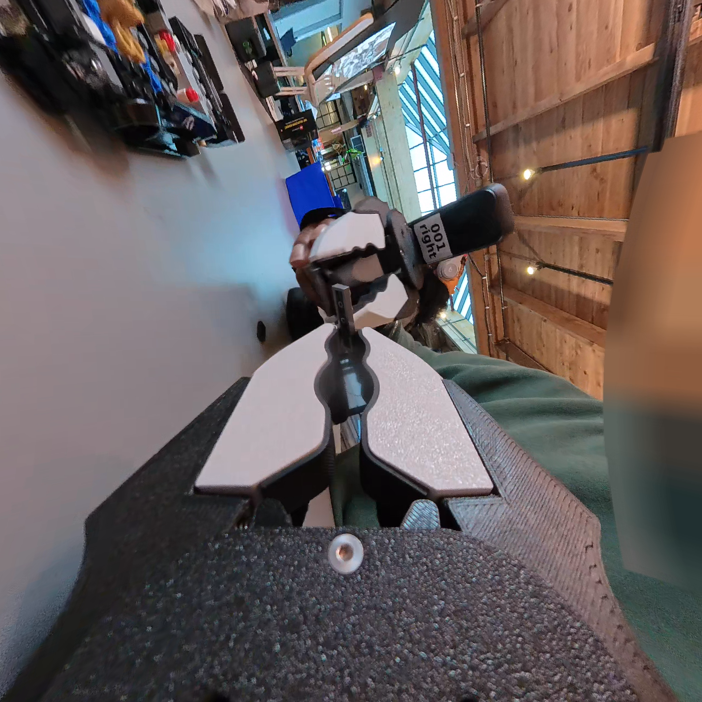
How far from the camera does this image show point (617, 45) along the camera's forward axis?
8.087 feet

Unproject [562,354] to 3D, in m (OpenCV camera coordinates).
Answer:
(3.079, 0.050, 4.279)

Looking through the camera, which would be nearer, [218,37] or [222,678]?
[222,678]

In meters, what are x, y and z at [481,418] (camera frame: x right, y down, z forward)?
(0.036, 0.018, 0.081)

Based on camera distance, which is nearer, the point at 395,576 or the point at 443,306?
the point at 395,576

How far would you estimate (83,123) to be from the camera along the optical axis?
0.378 feet

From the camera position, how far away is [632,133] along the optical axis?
255.6 centimetres

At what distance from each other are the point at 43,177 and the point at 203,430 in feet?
0.31

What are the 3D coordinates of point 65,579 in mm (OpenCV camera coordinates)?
(-65, 52, 67)

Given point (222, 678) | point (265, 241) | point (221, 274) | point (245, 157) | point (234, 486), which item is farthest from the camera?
point (245, 157)

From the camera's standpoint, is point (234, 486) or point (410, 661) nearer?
point (410, 661)

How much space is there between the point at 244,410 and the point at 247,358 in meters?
0.12

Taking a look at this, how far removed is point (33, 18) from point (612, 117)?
410.8 centimetres

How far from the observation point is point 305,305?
0.33m

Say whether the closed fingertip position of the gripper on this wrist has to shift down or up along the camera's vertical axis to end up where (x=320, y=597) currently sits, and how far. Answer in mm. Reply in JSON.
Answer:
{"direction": "down", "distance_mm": 46}

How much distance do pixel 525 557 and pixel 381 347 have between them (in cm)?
7.2

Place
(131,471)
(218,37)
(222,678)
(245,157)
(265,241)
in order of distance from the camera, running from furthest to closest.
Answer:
(218,37), (245,157), (265,241), (131,471), (222,678)

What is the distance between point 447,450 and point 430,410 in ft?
0.04

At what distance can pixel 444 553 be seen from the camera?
0.05 m

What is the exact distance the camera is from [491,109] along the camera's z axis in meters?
4.30

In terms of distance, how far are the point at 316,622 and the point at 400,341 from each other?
39.8 centimetres

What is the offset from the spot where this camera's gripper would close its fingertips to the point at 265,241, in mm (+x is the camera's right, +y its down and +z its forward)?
(-94, -113, 186)

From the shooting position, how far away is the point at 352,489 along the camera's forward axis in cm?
29.0

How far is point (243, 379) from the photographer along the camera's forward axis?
0.09 meters

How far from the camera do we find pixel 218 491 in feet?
0.20

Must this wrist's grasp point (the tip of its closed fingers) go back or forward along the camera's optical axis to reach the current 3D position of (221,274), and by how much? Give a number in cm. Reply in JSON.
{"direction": "forward", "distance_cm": 5.1}

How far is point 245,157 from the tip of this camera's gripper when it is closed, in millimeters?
343
